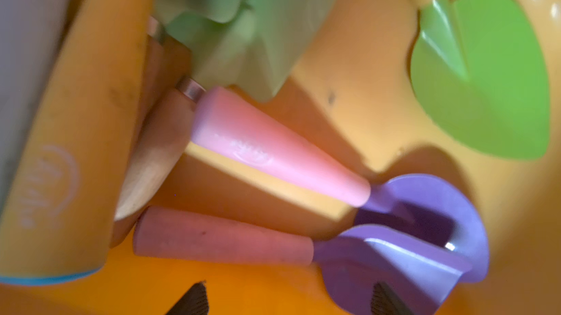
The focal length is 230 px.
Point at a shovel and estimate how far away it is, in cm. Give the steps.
Location: (478, 65)
Endpoints: (410, 69), (541, 53)
Span in the image = √((541 - 410)² + (69 - 53)²) = 132 px
True span ≈ 7.0 cm
Distance = focal length · true span / span in the image = 230 · 7.0 / 132 = 12.2 cm
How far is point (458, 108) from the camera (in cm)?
13.9
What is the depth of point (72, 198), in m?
0.06
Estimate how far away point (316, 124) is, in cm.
13.7
